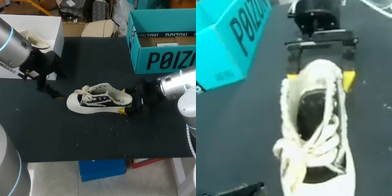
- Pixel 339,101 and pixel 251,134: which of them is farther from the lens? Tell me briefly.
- Pixel 251,134 is further away.
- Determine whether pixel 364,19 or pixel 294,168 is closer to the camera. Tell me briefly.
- Pixel 294,168, it seems.
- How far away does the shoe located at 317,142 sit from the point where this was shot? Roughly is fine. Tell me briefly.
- The depth is 209 mm.
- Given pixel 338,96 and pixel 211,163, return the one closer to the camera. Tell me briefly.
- Pixel 338,96.
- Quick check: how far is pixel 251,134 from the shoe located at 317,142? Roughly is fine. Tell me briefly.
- That's roughly 178 mm.
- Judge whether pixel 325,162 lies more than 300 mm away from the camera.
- No.
